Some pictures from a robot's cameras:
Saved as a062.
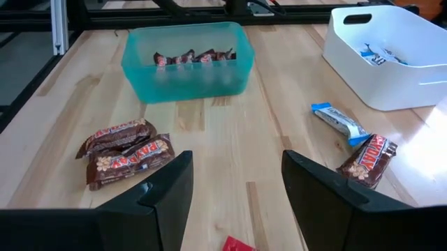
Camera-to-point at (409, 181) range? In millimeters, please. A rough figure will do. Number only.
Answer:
256
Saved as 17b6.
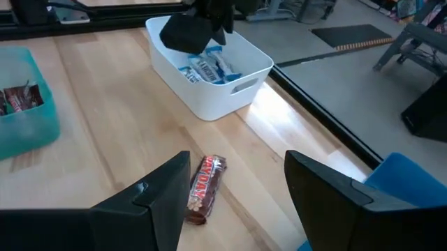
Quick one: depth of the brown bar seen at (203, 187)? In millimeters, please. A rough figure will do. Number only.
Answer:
257
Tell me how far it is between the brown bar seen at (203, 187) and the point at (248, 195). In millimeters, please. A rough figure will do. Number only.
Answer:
66
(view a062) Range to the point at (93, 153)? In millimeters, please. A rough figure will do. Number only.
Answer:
255
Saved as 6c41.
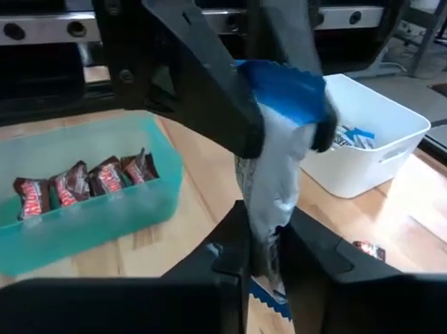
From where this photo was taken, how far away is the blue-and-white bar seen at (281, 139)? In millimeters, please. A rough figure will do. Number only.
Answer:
70
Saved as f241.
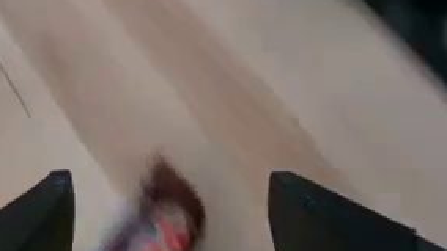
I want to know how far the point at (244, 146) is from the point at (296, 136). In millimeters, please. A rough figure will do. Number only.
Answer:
23
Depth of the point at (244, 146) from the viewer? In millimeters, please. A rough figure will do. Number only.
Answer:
216
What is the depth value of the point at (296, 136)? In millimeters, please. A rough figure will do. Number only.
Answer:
222
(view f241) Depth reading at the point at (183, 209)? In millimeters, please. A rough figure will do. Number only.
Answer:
187
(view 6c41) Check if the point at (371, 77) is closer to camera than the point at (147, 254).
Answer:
no
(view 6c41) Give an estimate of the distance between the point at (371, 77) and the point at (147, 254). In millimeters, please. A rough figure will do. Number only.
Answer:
3100
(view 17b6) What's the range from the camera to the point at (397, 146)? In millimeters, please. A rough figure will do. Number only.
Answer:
1731
